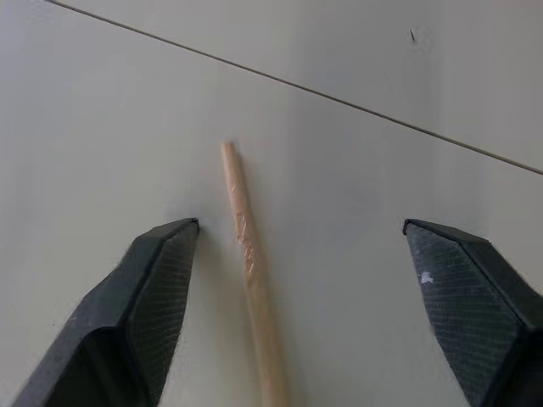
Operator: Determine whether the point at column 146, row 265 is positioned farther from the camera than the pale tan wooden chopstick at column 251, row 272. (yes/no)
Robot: no
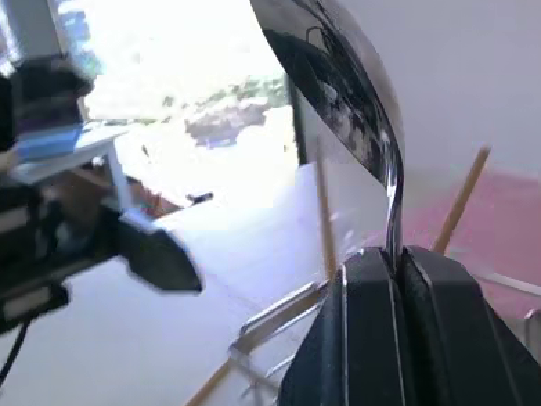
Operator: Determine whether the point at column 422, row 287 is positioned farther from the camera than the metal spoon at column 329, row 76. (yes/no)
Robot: no
